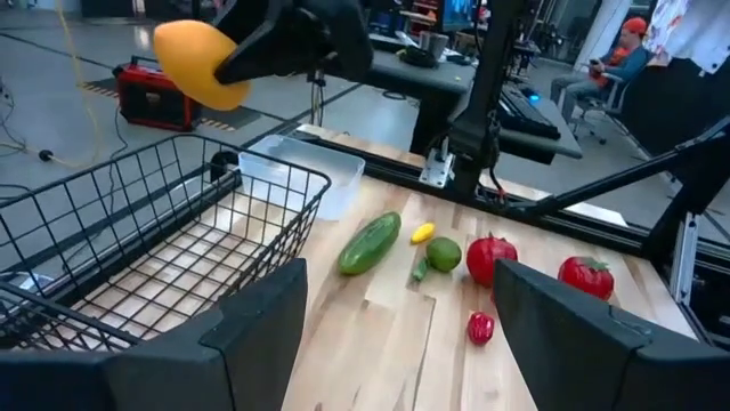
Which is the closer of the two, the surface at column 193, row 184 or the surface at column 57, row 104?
surface at column 193, row 184
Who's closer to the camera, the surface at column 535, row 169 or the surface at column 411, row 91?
surface at column 411, row 91
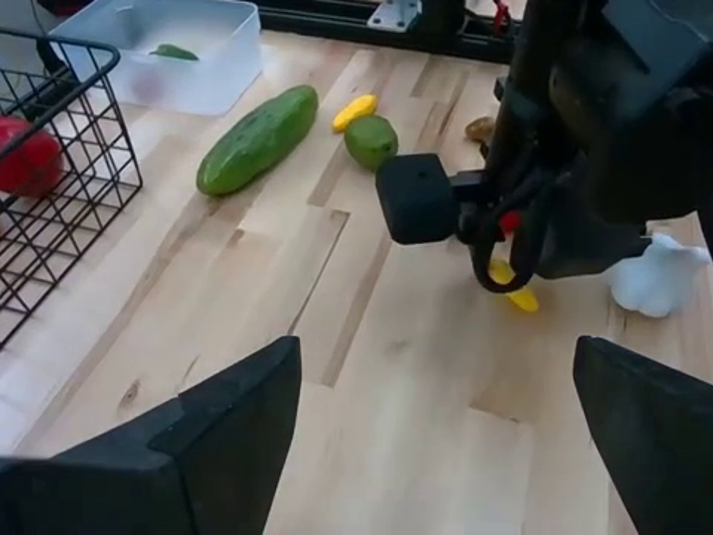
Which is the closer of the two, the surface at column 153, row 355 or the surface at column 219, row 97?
surface at column 153, row 355
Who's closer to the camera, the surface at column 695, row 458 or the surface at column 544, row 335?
surface at column 695, row 458
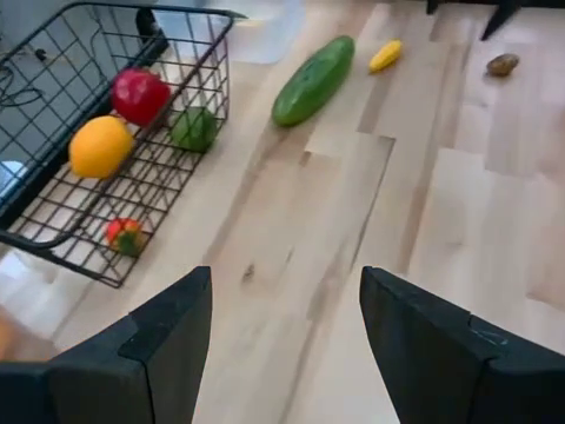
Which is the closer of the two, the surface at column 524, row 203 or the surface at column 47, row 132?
surface at column 524, row 203
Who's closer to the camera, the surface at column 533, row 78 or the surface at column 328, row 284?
surface at column 328, row 284
